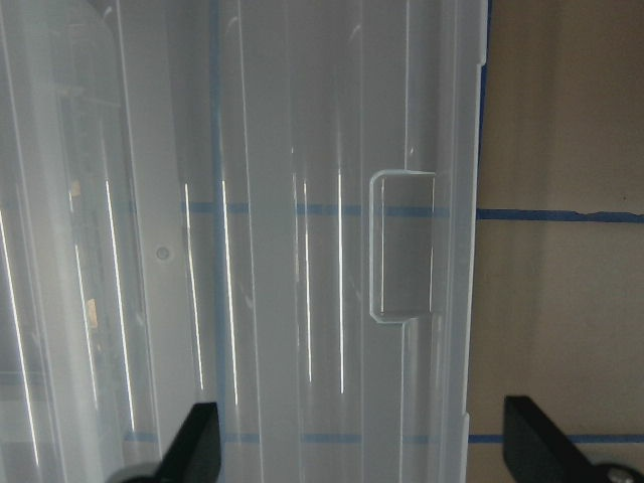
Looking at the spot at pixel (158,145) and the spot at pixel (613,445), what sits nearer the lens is the spot at pixel (158,145).
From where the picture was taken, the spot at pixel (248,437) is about forty-nine centimetres away.
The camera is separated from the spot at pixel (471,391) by forty-eight centimetres.
